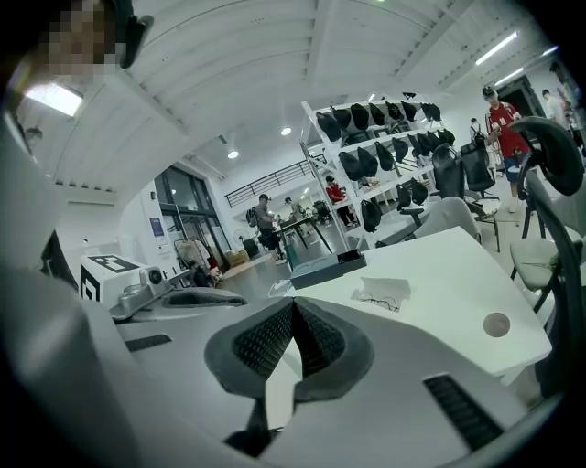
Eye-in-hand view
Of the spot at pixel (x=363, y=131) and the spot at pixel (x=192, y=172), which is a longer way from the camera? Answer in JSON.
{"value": "spot at pixel (x=192, y=172)"}
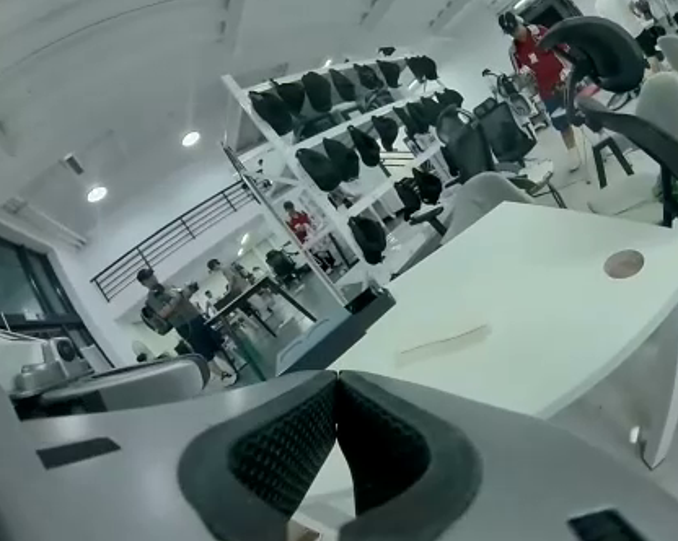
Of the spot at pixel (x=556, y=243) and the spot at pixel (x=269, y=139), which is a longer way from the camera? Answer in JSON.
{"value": "spot at pixel (x=269, y=139)"}
